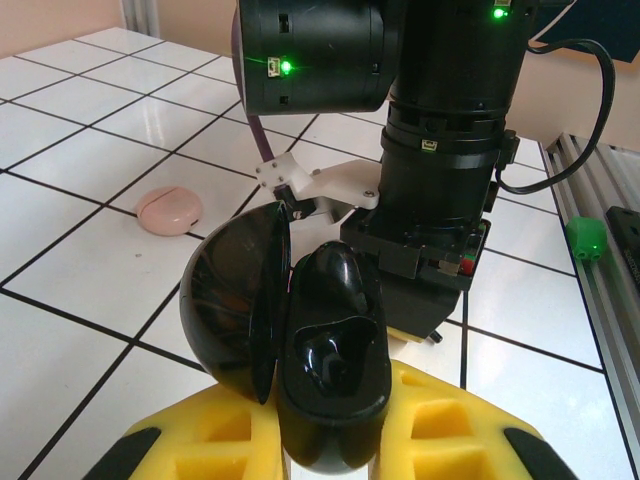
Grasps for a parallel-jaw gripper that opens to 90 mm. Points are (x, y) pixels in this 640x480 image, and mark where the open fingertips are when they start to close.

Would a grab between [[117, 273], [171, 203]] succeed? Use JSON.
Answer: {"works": false, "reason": "finger_hits_object"}

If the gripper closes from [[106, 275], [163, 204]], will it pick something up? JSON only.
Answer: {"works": false, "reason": "finger_hits_object"}

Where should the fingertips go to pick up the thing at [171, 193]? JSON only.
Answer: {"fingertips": [[123, 221], [216, 213]]}

